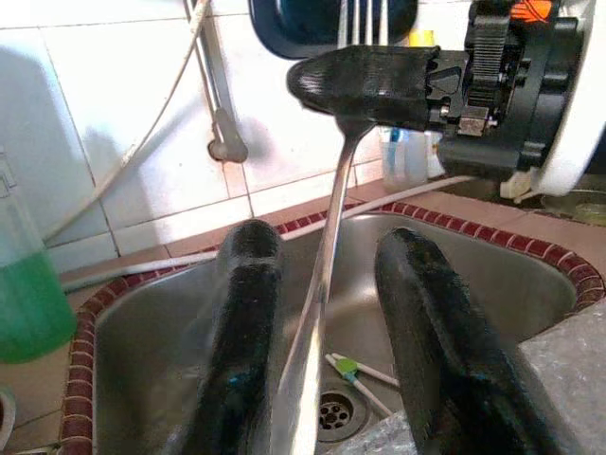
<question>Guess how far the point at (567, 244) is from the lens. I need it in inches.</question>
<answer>14.7 inches</answer>
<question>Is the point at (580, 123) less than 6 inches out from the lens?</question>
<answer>Yes</answer>
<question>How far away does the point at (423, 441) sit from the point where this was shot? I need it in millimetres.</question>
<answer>71 millimetres</answer>
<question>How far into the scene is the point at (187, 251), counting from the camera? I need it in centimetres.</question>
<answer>49.2 centimetres</answer>
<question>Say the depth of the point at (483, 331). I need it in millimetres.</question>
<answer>62 millimetres</answer>
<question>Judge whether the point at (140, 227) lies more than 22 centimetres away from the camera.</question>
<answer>Yes</answer>
